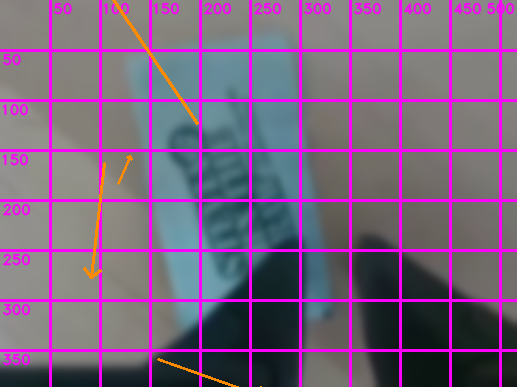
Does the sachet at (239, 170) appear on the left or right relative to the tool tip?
left
